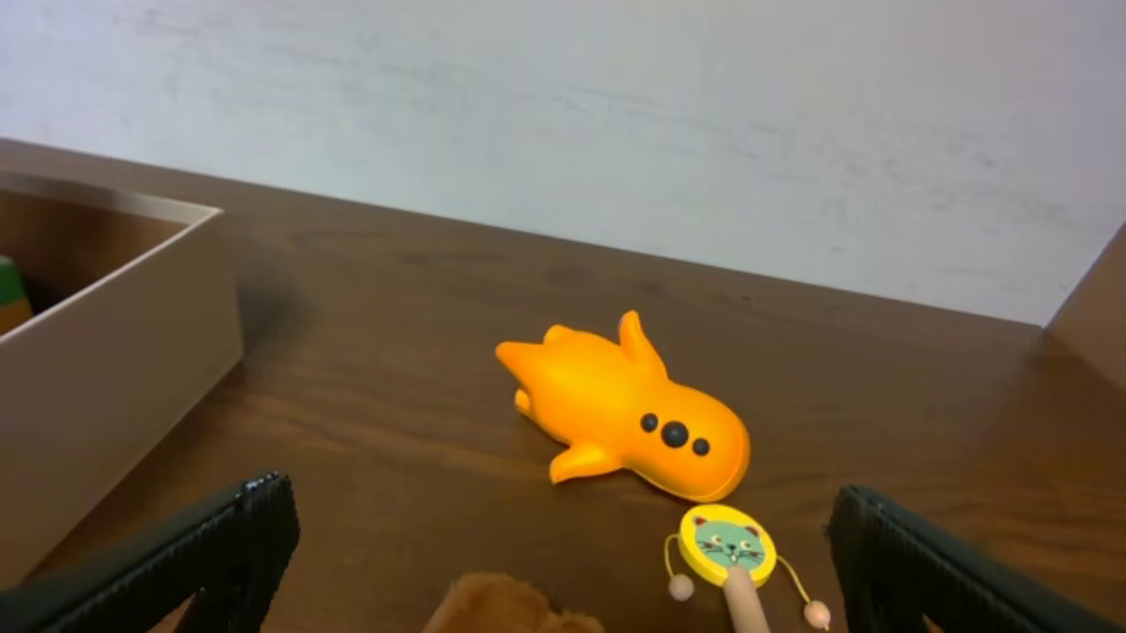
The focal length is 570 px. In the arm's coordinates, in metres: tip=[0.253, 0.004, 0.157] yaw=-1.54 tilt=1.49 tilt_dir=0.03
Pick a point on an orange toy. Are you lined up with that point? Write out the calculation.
Orange toy: at (636, 421)
Where the gripper would land if it went straight down: below the picture
Error right in the picture ~ 0.052 m
Error up in the picture ~ 0.172 m
Picture right, in the arm's axes = (cos(yaw), sin(yaw)) = (cos(-1.54), sin(-1.54)) = (0.031, -1.000)
Picture up, in the arm's axes = (-sin(yaw), cos(yaw)) = (1.000, 0.031)
Move = error right * picture right + error up * picture up = 0.052 * (0.031, -1.000) + 0.172 * (1.000, 0.031) = (0.174, -0.047) m
Target = tip + move = (0.253, 0.004) + (0.174, -0.047) = (0.427, -0.043) m
Length of the move = sqrt(0.174**2 + (-0.047)**2) = 0.180 m
Lined up (within 0.02 m)? 0.180 >= 0.02, so no
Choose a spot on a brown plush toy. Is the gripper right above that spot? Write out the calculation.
Brown plush toy: at (489, 605)
Where the gripper would land if it went straight down: below the picture
Error right in the picture ~ -0.012 m
Error up in the picture ~ 0.056 m
Picture right, in the arm's axes = (cos(yaw), sin(yaw)) = (cos(-1.54), sin(-1.54)) = (0.031, -1.000)
Picture up, in the arm's axes = (-sin(yaw), cos(yaw)) = (1.000, 0.031)
Move = error right * picture right + error up * picture up = -0.012 * (0.031, -1.000) + 0.056 * (1.000, 0.031) = (0.056, 0.014) m
Target = tip + move = (0.253, 0.004) + (0.056, 0.014) = (0.309, 0.018) m
Length of the move = sqrt(0.056**2 + 0.014**2) = 0.058 m
Lined up (within 0.02 m)? 0.058 >= 0.02, so no
